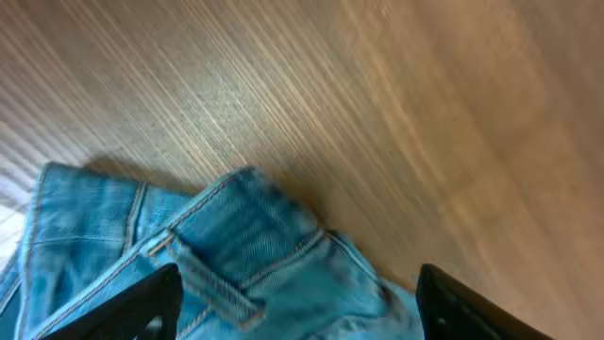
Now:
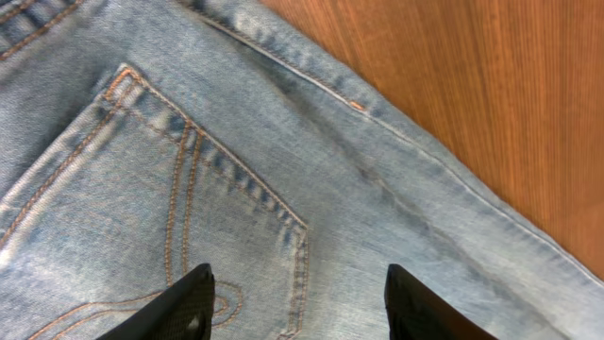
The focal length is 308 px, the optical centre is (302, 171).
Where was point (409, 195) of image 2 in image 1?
out of view
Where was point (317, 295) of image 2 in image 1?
out of view
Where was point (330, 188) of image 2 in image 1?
out of view
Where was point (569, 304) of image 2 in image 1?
out of view
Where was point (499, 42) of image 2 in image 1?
[500, 282]
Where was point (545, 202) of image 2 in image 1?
out of view
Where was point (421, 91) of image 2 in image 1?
out of view
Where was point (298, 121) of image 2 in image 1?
out of view
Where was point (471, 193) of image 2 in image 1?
out of view
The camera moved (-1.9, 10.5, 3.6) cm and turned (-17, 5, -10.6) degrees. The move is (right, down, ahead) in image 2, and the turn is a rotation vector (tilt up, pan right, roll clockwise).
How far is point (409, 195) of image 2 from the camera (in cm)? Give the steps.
In image 1: out of view, so can't triangulate
Depth ≈ 20.7 cm
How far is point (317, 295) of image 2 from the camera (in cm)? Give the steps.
In image 1: out of view, so can't triangulate
Depth ≈ 19.2 cm
